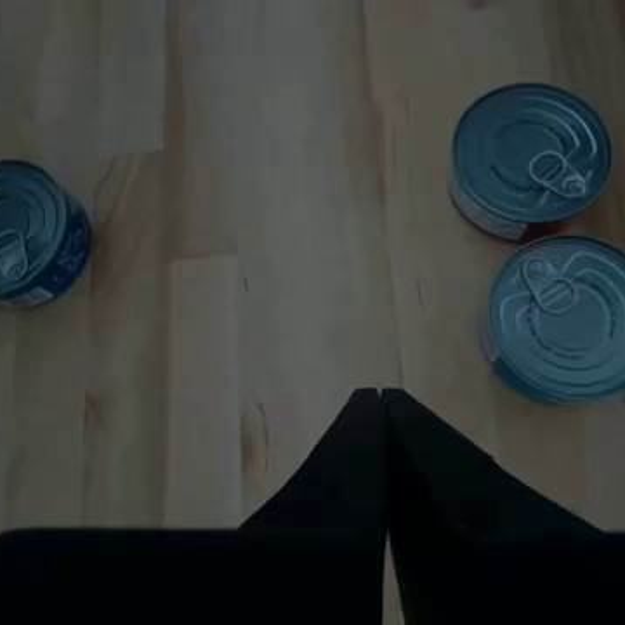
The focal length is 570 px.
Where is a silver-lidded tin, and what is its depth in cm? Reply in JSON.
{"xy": [532, 139], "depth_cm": 31.0}
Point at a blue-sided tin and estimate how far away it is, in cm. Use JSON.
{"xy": [11, 224], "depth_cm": 32.8}
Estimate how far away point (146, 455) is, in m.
0.314
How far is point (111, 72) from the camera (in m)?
0.387
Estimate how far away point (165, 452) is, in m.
0.314
